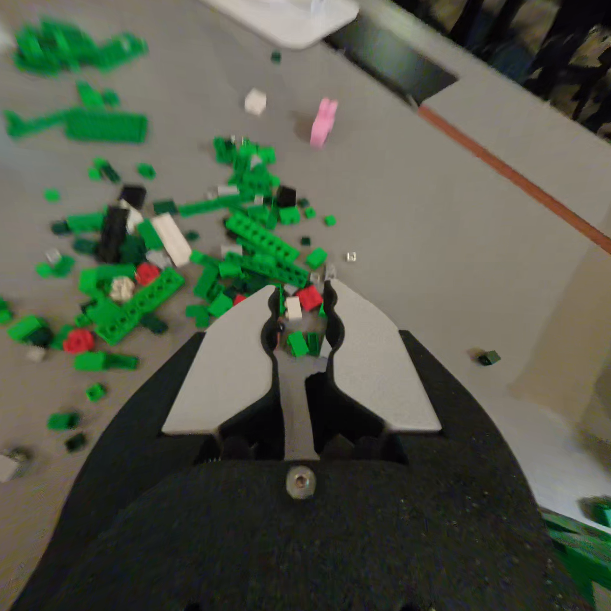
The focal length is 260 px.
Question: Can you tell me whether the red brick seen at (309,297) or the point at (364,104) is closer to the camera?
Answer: The red brick seen at (309,297)

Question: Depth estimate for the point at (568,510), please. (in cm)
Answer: 17.0 centimetres

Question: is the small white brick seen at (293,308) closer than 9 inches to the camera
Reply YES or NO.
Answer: YES

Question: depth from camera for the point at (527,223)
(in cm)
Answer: 26.3 centimetres

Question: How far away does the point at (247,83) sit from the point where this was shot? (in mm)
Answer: 296 millimetres

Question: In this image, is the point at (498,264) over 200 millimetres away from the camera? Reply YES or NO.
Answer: YES

